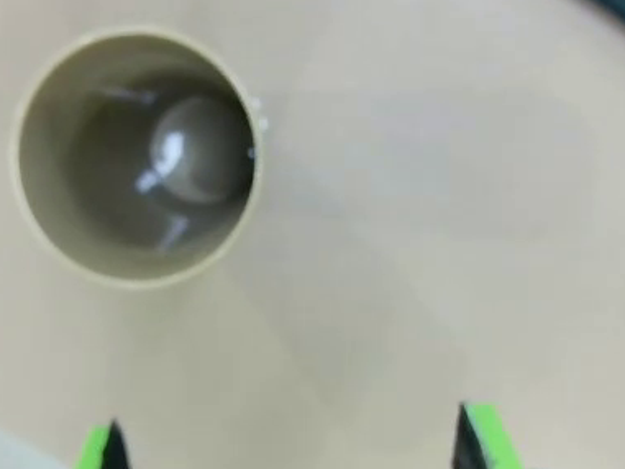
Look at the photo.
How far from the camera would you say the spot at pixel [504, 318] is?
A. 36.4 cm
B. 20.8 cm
A.
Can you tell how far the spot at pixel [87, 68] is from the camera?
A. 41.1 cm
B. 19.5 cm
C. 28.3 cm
B.
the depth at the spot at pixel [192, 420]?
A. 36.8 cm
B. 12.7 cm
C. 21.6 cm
A.
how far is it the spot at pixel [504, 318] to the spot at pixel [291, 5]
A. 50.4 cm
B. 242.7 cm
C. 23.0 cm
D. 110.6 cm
C.
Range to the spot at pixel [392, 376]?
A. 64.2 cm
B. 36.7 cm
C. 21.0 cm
B.
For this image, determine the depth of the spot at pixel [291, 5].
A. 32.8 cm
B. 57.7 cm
A.
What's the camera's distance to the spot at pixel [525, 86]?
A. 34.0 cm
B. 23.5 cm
A.
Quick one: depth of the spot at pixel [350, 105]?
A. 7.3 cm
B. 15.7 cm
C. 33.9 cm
C.
